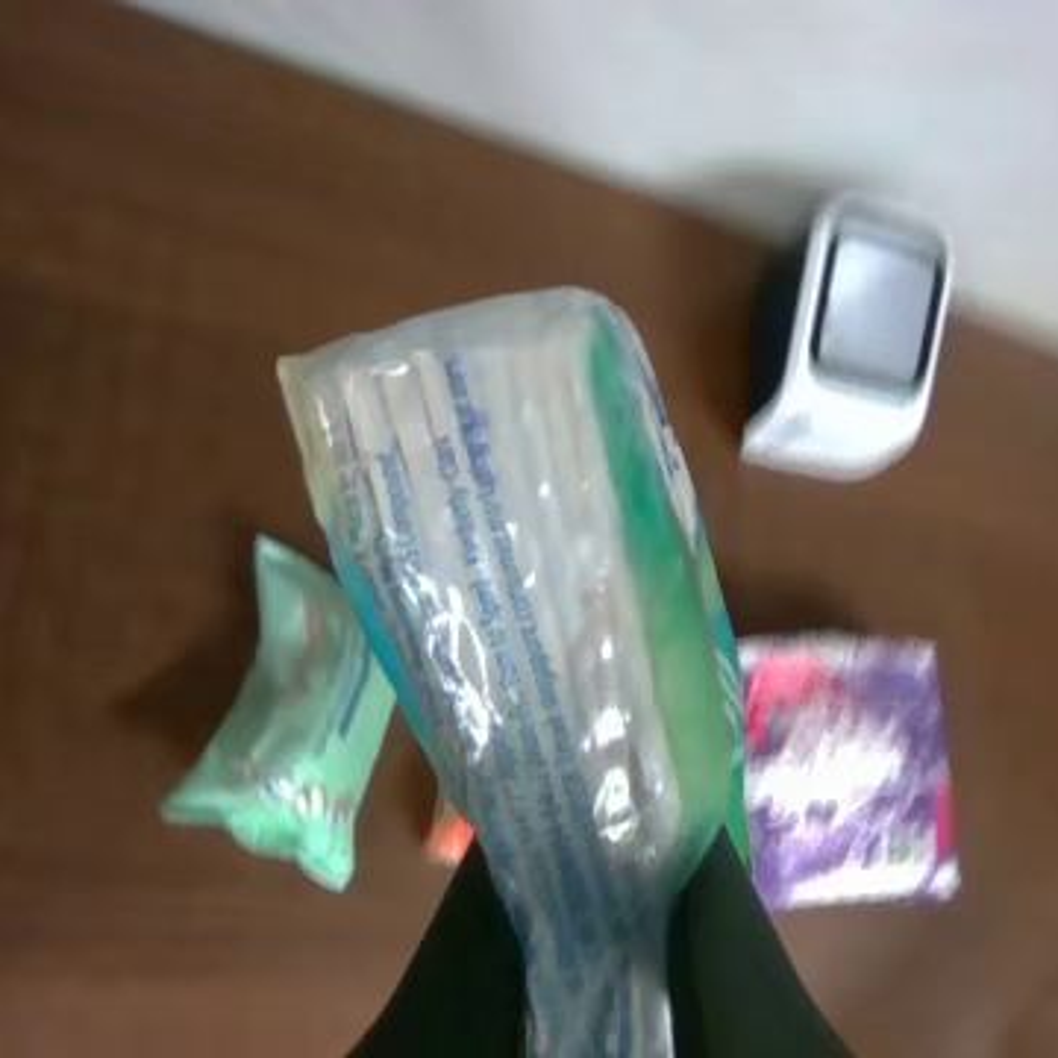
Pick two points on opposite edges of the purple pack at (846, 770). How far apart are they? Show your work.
Actual size ≈ 12.4 cm
Endpoints: (837, 635), (856, 899)
Size in the image = sqrt((856 - 837)^2 + (899 - 635)^2) = 265 px
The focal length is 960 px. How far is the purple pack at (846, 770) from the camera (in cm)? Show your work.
Distance = focal length * actual size / size in the image = 960 * 12.4 / 265 = 44.9 cm
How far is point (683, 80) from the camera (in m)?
0.465
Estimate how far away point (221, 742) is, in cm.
37.5
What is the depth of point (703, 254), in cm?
55.4
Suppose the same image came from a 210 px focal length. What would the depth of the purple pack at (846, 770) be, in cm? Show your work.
Distance = focal length * actual size / size in the image = 210 * 12.4 / 265 = 9.8 cm
